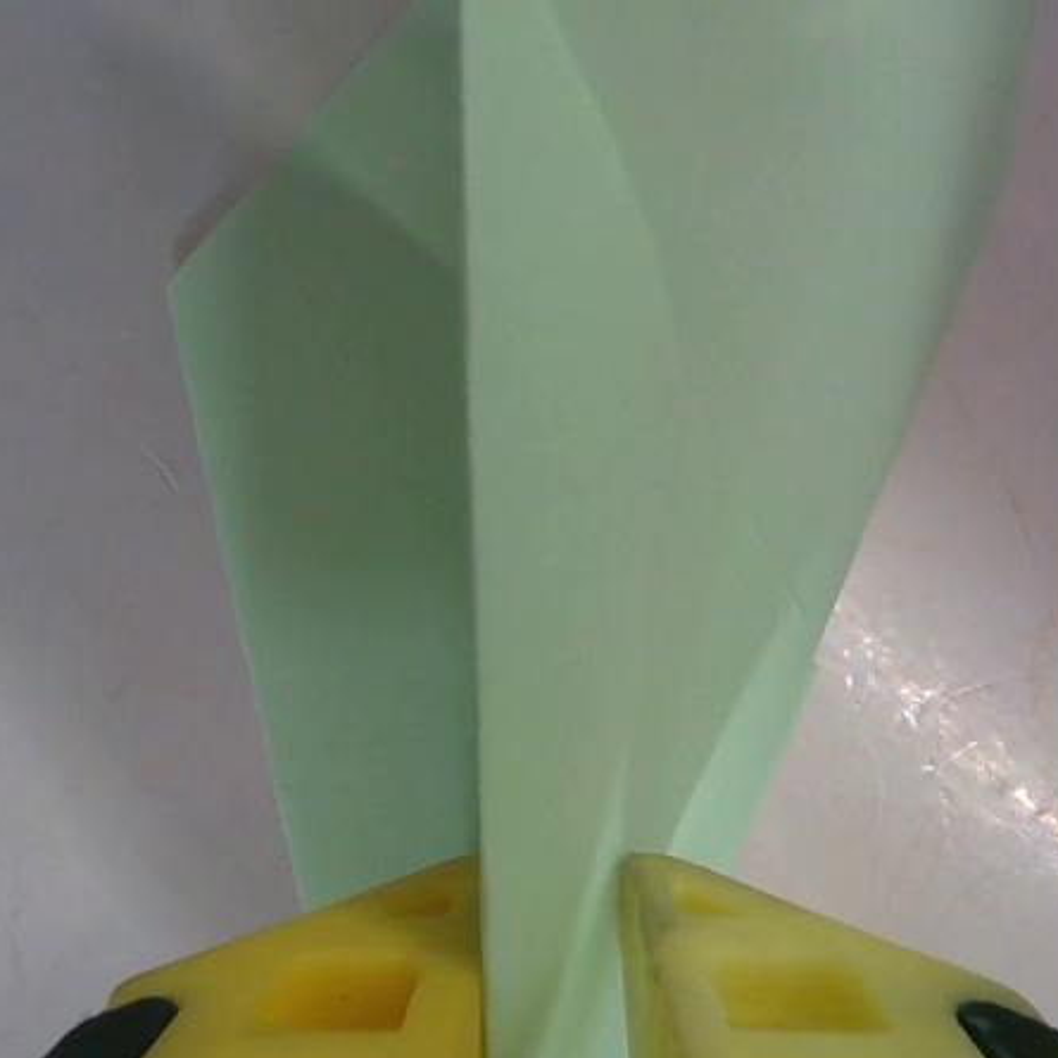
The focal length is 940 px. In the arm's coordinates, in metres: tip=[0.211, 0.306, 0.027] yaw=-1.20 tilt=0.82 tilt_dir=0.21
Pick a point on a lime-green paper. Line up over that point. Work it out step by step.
Lime-green paper: pixel (593, 286)
Spot straight below the gripper: (543, 904)
Gap right in the picture ≈ 0.005 m
Gap up in the picture ≈ 0.083 m
Picture right, in the arm's axes = (cos(yaw), sin(yaw)) = (cos(-1.20), sin(-1.20)) = (0.362, -0.932)
Picture up, in the arm's axes = (-sin(yaw), cos(yaw)) = (0.932, 0.362)
Move = gap right × picture right + gap up × picture up = 0.005 × (0.362, -0.932) + 0.083 × (0.932, 0.362) = (0.079, 0.025) m
Goal = tip + move = (0.211, 0.306) + (0.079, 0.025) = (0.290, 0.331) m
Distance to move = √(0.079² + 0.025²) = 0.083 m
Lined up before moving (within 0.02 m)? 0.083 ≥ 0.02, so no
